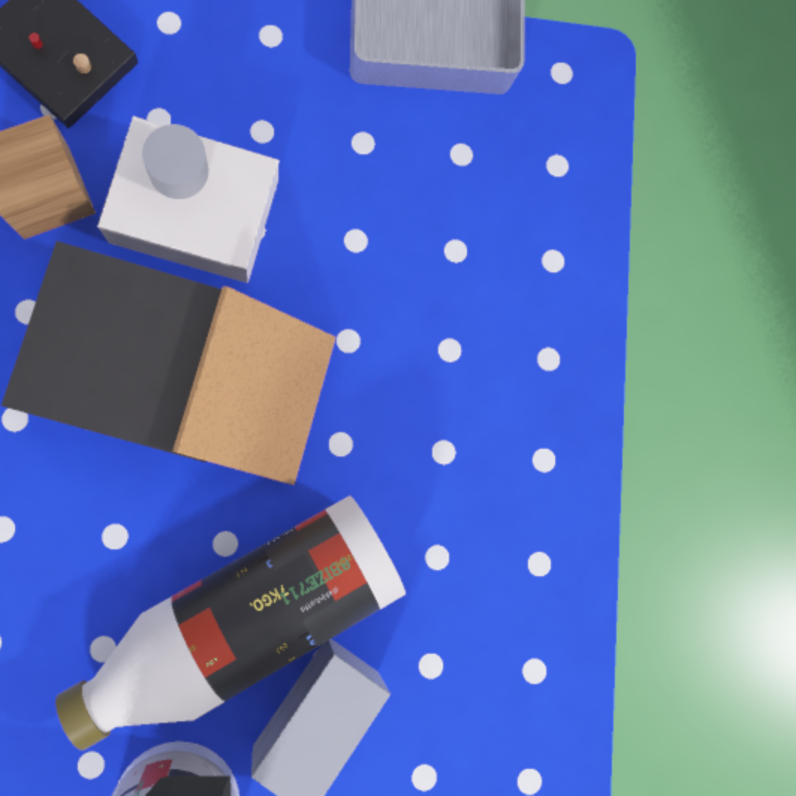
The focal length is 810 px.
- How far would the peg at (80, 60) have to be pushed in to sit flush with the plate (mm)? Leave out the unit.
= 7
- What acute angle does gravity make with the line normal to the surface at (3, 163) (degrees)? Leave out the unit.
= 0
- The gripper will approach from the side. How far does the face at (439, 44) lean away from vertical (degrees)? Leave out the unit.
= 90
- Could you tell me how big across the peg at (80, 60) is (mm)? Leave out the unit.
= 8
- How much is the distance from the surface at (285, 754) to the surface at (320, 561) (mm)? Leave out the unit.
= 94
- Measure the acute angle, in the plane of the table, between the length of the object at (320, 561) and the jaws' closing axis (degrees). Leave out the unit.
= 29
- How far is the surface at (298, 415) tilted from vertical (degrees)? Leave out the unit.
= 52
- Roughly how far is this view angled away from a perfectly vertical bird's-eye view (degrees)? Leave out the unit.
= 11
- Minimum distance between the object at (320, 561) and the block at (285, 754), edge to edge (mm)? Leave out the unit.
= 4
